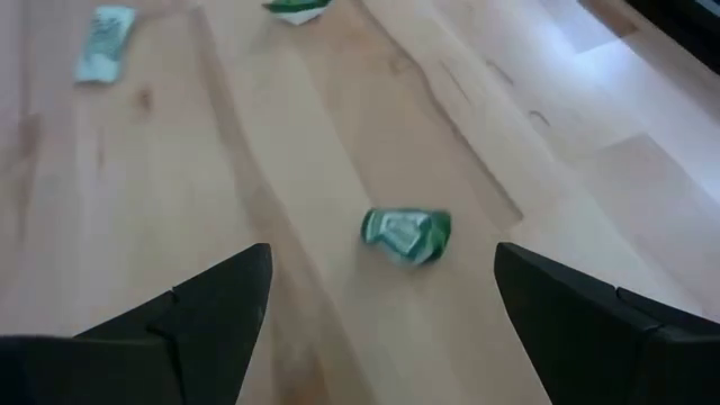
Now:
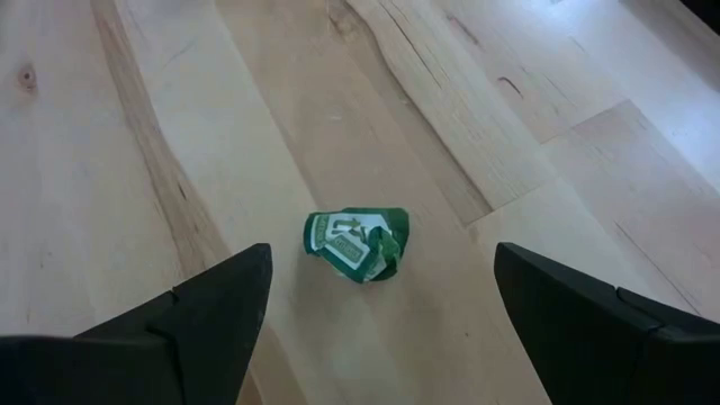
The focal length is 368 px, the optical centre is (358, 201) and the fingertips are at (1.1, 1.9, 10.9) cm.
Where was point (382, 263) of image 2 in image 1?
[430, 249]
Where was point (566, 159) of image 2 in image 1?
[589, 179]
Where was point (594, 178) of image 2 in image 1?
[615, 196]
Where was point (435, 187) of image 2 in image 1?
[474, 196]
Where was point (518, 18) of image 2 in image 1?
[548, 67]
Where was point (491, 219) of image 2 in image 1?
[521, 225]
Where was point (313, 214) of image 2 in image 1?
[371, 210]
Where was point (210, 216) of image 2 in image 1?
[285, 212]
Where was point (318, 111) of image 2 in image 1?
[376, 133]
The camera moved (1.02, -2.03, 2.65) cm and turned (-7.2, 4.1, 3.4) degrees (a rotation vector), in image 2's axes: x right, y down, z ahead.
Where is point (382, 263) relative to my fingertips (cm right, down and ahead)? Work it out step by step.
Same point in image 1: (430, 249)
Lens distortion: small
Without the rotation = (430, 249) rotated by (7.2, -4.1, -3.4) degrees = (404, 199)
Parallax in y = 199 - 263 = -64 px
Pixels from centre = 199 - 201 = -2 px
Depth = (focal length · move down - pixels from centre · move ahead) / parallax = (368 · (-2.03) - (-2) · 2.65) / (-64) = (-747.04 - (-5.3)) / (-64) = -741.74 / (-64) = 11.6 cm
Right of the camera = (x - centre x) · depth / focal length = (382 - 358) · 11.6 / 368 = 0.8 cm
Down from the camera = (y - centre y) · depth / focal length = (263 - 201) · 11.6 / 368 = 2.0 cm
Offset = (right, down, depth) - fingertips = (0.8, 2.0, 11.6) - (1.1, 1.9, 10.9) = (-0.3, 0.1, 0.7) cm
Would the fingertips close on that exact spot? maybe
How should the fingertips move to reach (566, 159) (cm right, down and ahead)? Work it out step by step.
Same point in image 1: (589, 179)
Lens distortion: small
Without the rotation = (589, 179) rotated by (7.2, -4.1, -3.4) degrees = (554, 121)
Parallax in y = 121 - 159 = -38 px
Pixels from centre = 121 - 201 = -80 px
Depth = (focal length · move down - pixels from centre · move ahead) / parallax = (368 · (-2.03) - (-80) · 2.65) / (-38) = (-747.04 - (-212)) / (-38) = -535.04 / (-38) = 14.1 cm
Right of the camera = (x - centre x) · depth / focal length = (566 - 358) · 14.1 / 368 = 8.0 cm
Down from the camera = (y - centre y) · depth / focal length = (159 - 201) · 14.1 / 368 = -1.6 cm
Offset = (right, down, depth) - fingertips = (8.0, -1.6, 14.1) - (1.1, 1.9, 10.9) = (6.9, -3.5, 3.2) cm
Would the fingertips close on that exact spot? no
